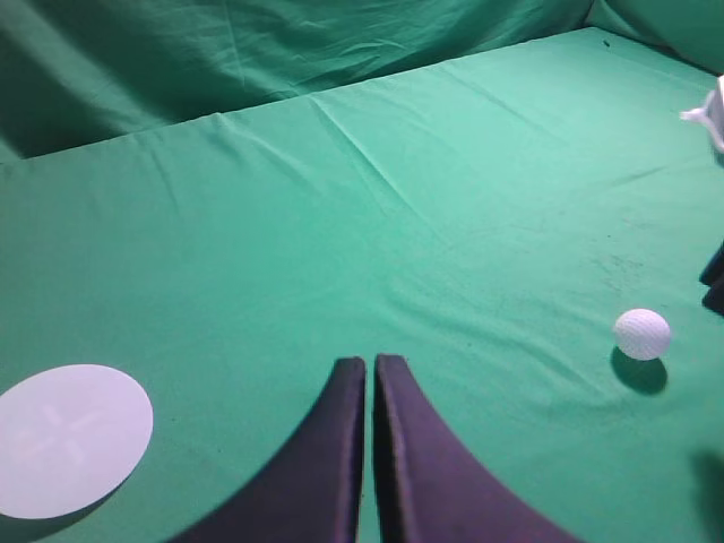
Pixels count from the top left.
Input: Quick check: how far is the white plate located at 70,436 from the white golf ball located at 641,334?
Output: 0.418m.
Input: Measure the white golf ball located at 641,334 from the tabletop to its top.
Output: 0.041m.
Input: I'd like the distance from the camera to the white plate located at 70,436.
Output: 0.392m.
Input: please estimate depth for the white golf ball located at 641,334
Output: 0.419m.
